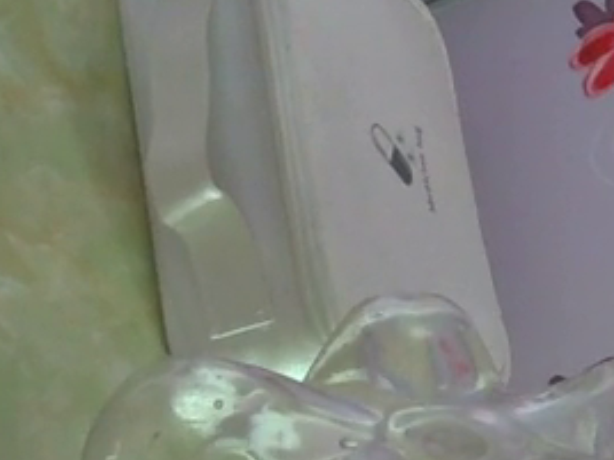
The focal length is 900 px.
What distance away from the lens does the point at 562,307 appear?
0.640 meters

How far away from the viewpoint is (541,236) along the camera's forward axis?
2.148ft

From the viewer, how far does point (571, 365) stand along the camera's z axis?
2.072ft

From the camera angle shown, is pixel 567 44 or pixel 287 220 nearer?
pixel 287 220

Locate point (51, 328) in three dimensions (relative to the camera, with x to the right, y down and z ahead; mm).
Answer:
(-101, 40, 370)

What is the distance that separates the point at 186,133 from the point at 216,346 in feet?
0.309

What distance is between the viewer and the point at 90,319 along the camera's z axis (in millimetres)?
390

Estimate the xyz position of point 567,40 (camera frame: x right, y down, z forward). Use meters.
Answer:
(0.191, -0.139, 0.663)

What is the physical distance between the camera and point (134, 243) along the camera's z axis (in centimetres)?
42.8

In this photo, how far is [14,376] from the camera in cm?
34.7

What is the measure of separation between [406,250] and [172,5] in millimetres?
160

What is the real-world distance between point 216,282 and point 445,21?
0.390 metres

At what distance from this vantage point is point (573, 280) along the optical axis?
0.639 meters

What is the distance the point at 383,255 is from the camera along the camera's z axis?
1.420ft

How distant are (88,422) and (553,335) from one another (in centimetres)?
38.2

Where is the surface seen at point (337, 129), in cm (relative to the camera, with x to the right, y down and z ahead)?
(1.5, -4.6, 43.3)

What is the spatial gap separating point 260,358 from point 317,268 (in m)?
0.050

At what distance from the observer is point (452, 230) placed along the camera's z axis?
1.724 feet

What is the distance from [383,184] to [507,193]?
9.42 inches
